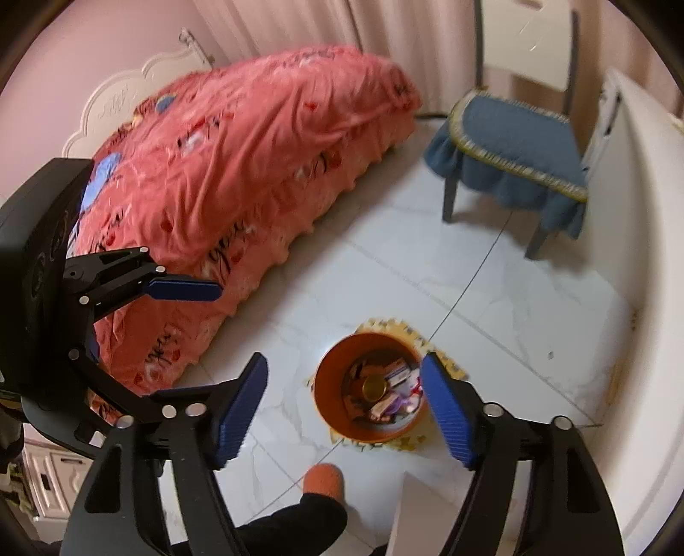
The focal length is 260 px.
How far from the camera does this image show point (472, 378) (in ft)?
2.274

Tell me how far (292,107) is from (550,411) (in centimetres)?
122.8

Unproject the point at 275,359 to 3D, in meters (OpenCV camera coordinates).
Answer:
(-0.227, 0.242, 0.884)

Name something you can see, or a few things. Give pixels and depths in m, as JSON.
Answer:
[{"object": "pink cover", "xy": [240, 170], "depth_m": 0.618}]

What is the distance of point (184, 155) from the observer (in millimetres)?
621

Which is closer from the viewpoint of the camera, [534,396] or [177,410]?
[177,410]

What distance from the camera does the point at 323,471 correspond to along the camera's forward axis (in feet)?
2.158

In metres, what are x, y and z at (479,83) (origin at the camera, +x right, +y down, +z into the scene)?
(0.509, -0.762, 0.640)

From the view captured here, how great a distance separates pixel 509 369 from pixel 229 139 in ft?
3.488

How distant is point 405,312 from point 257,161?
64.2 cm

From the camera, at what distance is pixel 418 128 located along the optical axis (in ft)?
3.982

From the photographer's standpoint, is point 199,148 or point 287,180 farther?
point 287,180

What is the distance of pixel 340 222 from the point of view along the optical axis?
1050mm

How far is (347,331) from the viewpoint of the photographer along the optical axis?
2.823ft

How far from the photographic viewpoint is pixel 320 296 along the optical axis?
937mm

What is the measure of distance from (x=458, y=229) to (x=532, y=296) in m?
0.372

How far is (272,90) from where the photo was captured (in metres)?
0.651

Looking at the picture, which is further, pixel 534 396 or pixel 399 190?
pixel 399 190
